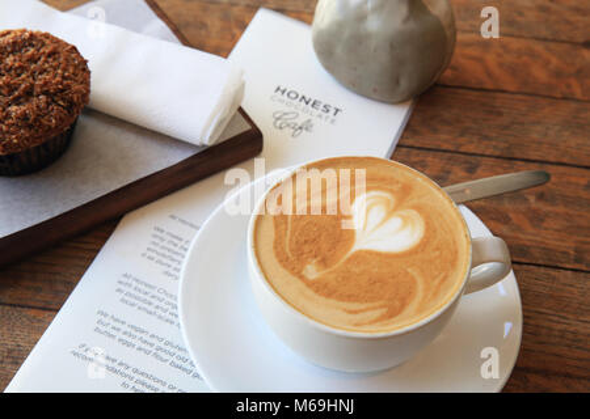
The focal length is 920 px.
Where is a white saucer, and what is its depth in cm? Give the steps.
Pixel: (281, 368)
Edges: (181, 305), (517, 355)
Apparent size = √((517 − 181)² + (355 − 305)²) = 340 px
Real size ≈ 15.2 cm
Depth = focal length × real size / apparent size = 920 × 15.2 / 340 = 41.1 cm
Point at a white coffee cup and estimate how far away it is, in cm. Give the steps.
Pixel: (369, 343)
Edges: (272, 327), (508, 273)
Apparent size = √((508 − 272)² + (327 − 273)²) = 242 px
Real size ≈ 10.0 cm
Depth = focal length × real size / apparent size = 920 × 10.0 / 242 = 38.0 cm
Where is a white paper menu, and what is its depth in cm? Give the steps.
Pixel: (164, 229)
Edges: (58, 390), (325, 72)
Apparent size = √((325 − 58)² + (390 − 72)²) = 415 px
Real size ≈ 21.4 cm
Depth = focal length × real size / apparent size = 920 × 21.4 / 415 = 47.4 cm
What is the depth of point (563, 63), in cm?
55.5
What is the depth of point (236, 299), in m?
0.419
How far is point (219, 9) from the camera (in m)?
0.578
